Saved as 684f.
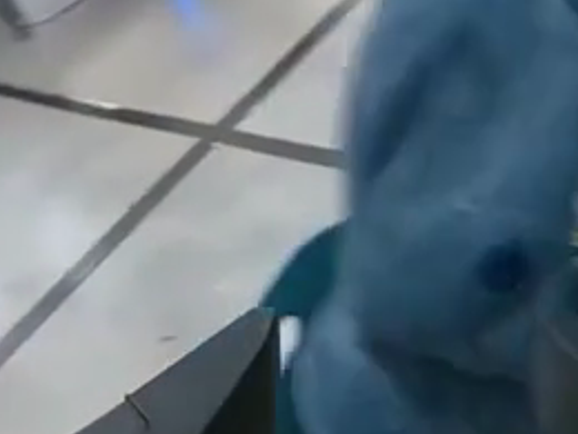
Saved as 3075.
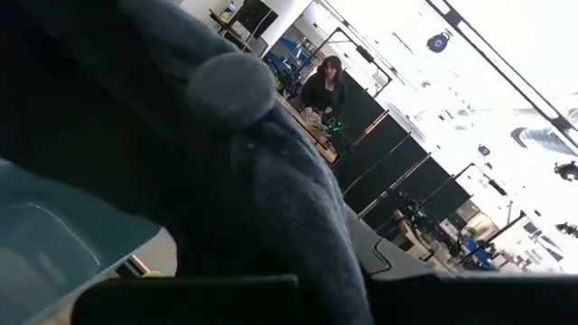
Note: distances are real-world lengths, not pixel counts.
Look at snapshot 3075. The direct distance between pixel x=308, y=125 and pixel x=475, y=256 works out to 2.73 metres.
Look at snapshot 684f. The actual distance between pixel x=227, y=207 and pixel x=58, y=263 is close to 0.50 metres.
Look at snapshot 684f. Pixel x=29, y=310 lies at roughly 1.96 metres from the camera.
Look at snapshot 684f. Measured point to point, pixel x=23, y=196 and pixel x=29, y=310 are 0.55 metres apart.
